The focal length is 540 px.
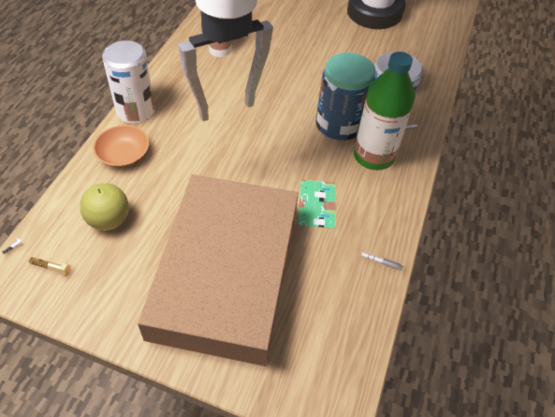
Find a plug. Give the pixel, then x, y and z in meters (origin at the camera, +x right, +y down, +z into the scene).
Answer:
(383,261), at (0.144, 0.073, 0.747)

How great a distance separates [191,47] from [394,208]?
381mm

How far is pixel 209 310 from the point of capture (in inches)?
25.30

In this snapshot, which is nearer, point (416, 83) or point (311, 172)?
point (311, 172)

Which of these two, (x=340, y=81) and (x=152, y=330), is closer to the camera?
(x=152, y=330)

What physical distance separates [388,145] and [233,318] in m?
0.358

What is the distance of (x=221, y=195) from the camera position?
0.748 metres

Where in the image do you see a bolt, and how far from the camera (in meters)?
(51, 265), 0.711 meters

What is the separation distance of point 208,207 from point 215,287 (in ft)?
0.404

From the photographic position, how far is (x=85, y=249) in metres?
0.743

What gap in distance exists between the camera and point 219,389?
638 mm

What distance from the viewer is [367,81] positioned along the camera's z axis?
0.804 meters

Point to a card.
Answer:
(317, 204)

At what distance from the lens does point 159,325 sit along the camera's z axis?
628 millimetres

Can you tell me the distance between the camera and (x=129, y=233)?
0.763m

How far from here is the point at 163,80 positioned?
3.166 feet

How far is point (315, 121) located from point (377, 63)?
6.64 inches

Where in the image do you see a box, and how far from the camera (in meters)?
(222, 271), 0.676 meters

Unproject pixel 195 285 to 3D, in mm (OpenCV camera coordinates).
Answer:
(-101, 94, 662)

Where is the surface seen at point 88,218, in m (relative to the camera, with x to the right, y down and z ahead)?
(-0.258, 0.014, 0.726)

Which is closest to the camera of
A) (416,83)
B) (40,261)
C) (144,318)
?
(144,318)
